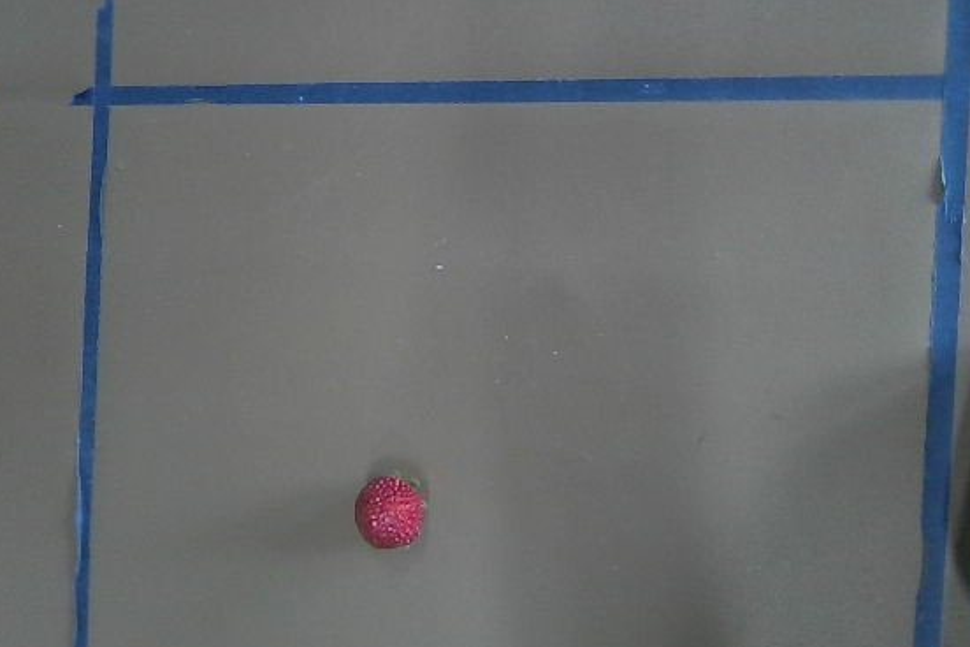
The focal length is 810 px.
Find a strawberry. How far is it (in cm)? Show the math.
Pixel: (390, 508)
Endpoints: (390, 477), (390, 547)
Apparent span = 547 − 477 = 70 px
Actual span ≈ 3.0 cm
Distance from the camera = focal length × actual span / apparent span = 810 × 3.0 / 70 = 34.7 cm
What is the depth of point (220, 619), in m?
0.405
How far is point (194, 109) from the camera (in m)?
0.409
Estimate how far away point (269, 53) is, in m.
0.399
